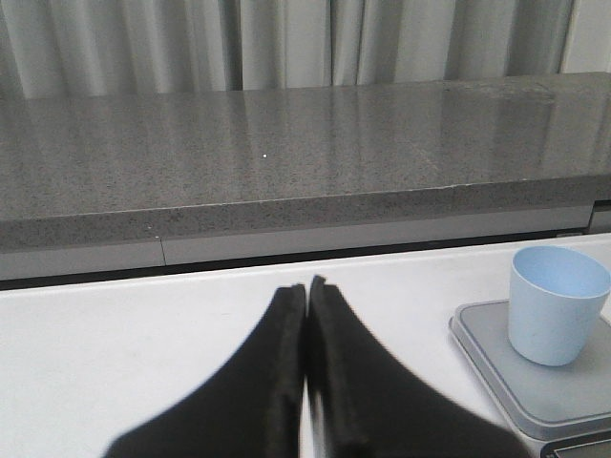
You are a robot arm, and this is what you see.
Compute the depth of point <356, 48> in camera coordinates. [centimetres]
110.1 centimetres.
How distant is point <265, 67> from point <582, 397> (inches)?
36.5 inches.
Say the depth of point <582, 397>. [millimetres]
372 millimetres.
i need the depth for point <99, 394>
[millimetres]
425 millimetres.
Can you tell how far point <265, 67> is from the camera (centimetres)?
110.2 centimetres.
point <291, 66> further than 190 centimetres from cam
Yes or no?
No.
